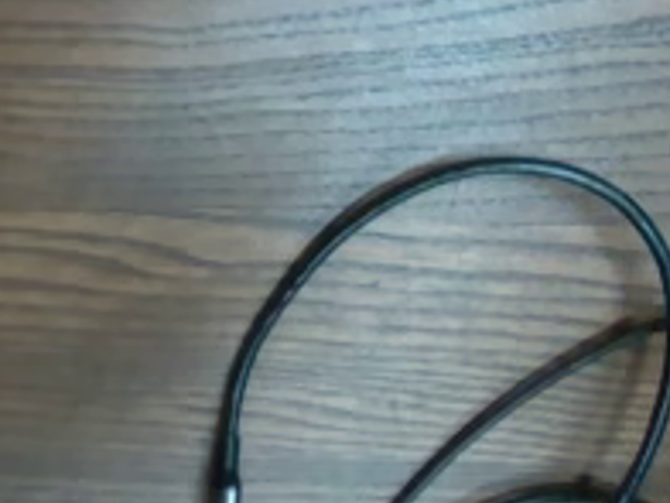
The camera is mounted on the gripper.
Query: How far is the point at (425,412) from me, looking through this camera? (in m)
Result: Approximately 0.335 m.
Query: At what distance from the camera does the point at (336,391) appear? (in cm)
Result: Approximately 33.0 cm.
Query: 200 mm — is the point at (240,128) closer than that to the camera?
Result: Nope.
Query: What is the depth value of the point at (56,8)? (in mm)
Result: Approximately 306 mm.
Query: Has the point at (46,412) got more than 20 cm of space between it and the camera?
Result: Yep.
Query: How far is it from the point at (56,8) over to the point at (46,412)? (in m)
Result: Approximately 0.114 m.
